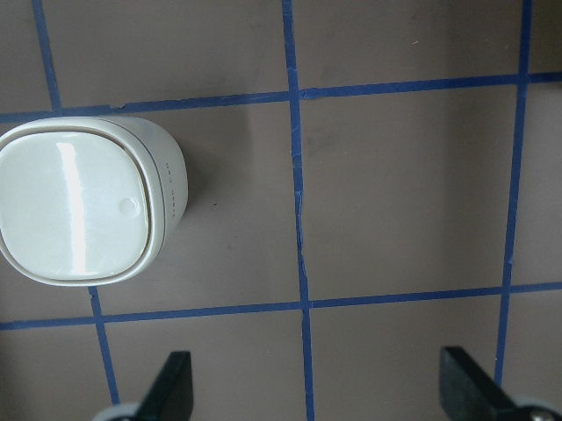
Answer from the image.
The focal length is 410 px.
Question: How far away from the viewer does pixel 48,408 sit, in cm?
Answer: It's about 50.6 centimetres away.

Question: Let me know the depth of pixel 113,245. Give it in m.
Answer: It's about 0.304 metres away.

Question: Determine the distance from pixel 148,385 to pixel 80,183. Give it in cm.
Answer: Somewhere around 31.2 centimetres.

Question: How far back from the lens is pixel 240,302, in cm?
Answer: Estimated at 47.1 centimetres.

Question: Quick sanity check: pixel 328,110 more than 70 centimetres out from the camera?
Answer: No

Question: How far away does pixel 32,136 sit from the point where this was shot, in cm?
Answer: I'd estimate 28.4 centimetres.

